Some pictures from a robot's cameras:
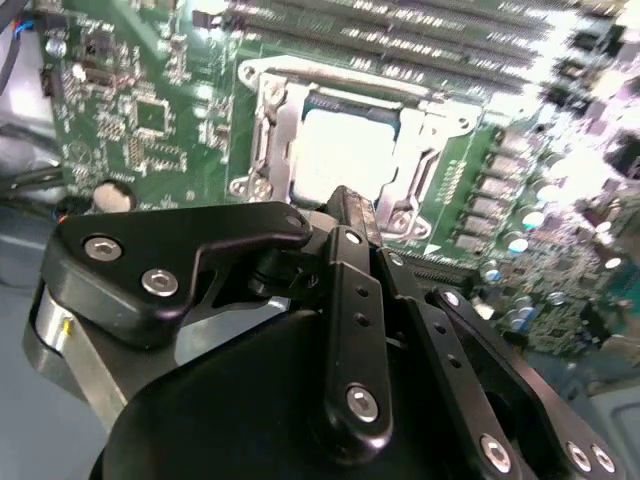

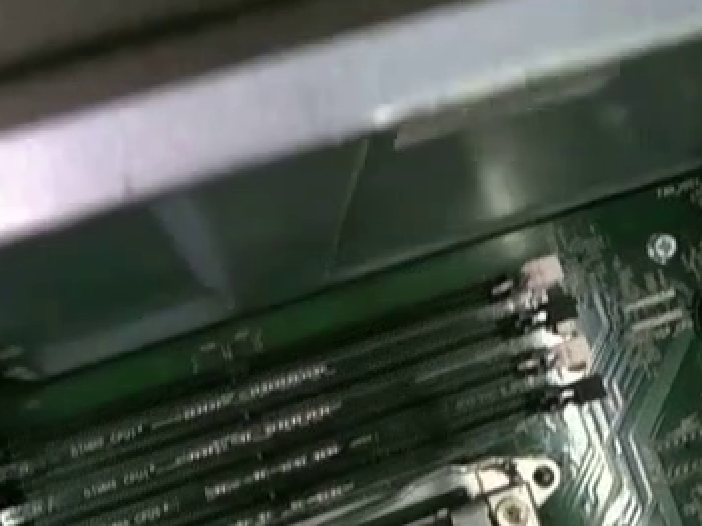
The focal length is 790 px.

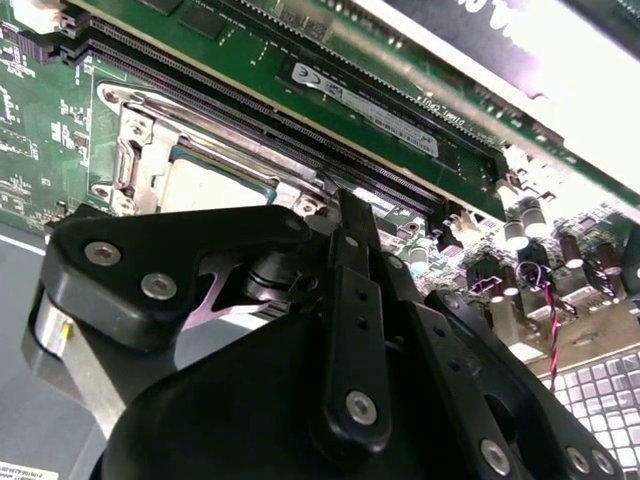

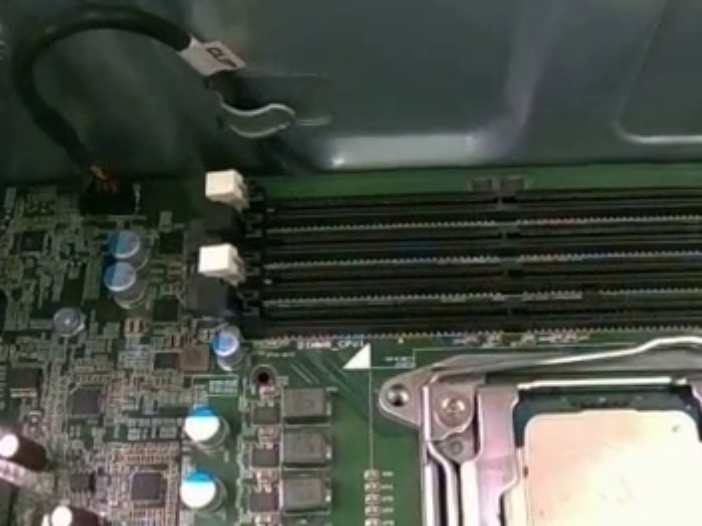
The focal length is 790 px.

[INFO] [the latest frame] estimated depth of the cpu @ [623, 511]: 166 millimetres.
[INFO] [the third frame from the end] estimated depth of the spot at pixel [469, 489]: 197 millimetres.
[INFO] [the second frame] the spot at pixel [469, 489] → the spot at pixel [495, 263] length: 59 millimetres.
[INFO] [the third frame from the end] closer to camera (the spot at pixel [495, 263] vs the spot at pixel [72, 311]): The spot at pixel [72, 311].
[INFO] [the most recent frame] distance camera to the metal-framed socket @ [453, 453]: 178 millimetres.
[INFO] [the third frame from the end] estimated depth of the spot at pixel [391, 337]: 204 millimetres.
